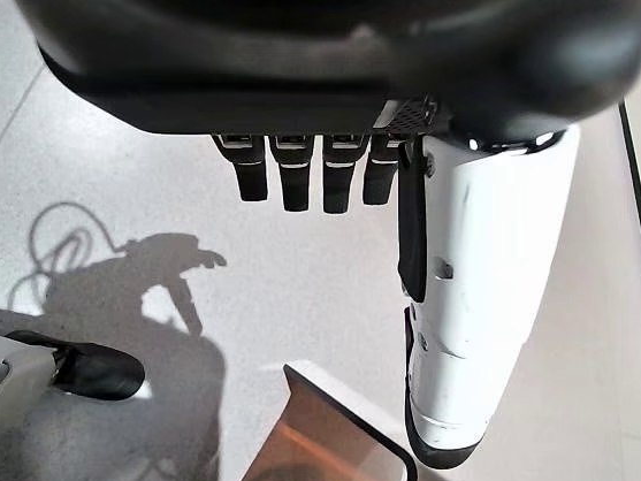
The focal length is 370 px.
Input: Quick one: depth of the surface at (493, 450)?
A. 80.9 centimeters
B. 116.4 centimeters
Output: A.
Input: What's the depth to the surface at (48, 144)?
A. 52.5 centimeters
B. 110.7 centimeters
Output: A.
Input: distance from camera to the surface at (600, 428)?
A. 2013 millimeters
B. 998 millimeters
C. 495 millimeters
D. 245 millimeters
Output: B.
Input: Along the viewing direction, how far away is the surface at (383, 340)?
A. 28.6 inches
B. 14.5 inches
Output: A.
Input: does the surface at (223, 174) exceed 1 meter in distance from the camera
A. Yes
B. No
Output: B.
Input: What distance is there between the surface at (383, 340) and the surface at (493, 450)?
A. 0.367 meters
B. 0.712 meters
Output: A.
